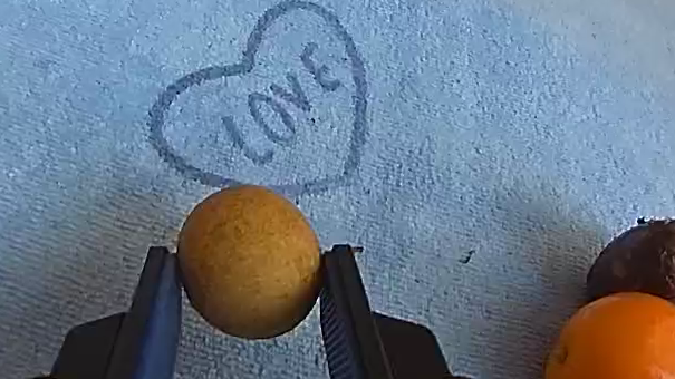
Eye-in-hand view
(1) If the image were rotated 90 degrees clockwise, would the small round tan-green fruit located at (247, 249) be below or above the dark brown fruit located at (662, 259)?
Solution: above
(2) If you flipped this picture across its vertical axis, on which side of the dark brown fruit located at (662, 259) would the small round tan-green fruit located at (247, 249) be: left or right?
Solution: right
